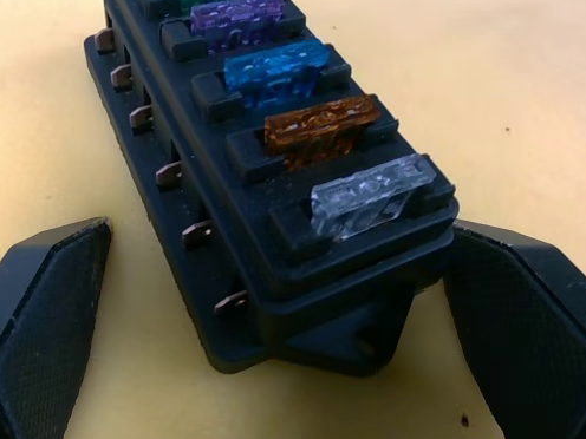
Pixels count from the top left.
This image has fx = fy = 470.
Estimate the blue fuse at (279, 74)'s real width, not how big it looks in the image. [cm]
I'd put it at 1.1 cm.
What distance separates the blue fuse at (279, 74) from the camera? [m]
Roughly 0.089 m.
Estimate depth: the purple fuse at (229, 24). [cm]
About 9.9 cm.
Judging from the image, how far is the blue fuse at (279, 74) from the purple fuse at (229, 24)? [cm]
That's roughly 1.9 cm.
